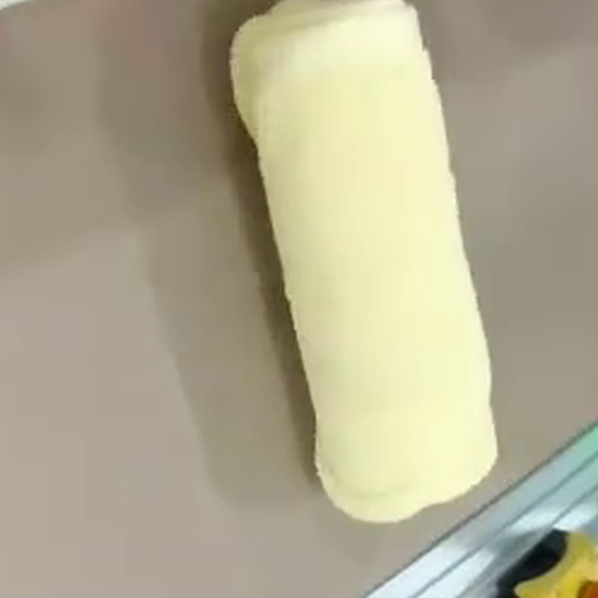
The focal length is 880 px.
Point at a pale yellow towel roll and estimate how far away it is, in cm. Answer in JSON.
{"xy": [336, 97], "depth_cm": 30.4}
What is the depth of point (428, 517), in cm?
45.2
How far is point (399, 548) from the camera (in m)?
0.442
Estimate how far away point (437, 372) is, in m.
0.348
